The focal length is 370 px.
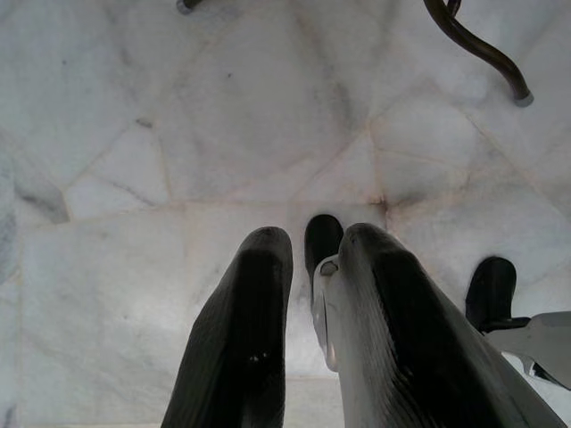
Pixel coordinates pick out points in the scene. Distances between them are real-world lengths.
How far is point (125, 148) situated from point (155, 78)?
5.68 inches

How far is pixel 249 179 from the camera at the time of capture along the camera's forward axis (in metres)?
0.675

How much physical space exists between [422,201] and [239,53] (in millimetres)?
433

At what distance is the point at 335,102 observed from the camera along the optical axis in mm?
670

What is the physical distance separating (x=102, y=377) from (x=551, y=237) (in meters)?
0.866

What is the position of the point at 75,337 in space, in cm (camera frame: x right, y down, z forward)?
(-40.5, 23.1, 69.5)

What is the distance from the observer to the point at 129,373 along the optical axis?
2.265ft

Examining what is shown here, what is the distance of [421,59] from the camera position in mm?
665

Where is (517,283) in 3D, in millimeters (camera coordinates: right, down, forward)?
(408, 123, 657)

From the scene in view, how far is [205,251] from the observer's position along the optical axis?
0.680 meters

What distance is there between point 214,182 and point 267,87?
0.199m

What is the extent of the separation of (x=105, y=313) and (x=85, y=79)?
446mm

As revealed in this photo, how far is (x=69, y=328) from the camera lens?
695mm

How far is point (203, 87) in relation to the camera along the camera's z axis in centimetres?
68.2

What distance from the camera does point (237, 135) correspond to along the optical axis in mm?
677

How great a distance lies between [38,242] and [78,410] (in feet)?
1.078

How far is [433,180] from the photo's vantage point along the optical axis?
663 millimetres

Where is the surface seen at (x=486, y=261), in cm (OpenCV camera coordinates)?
(35.4, 8.3, 65.7)
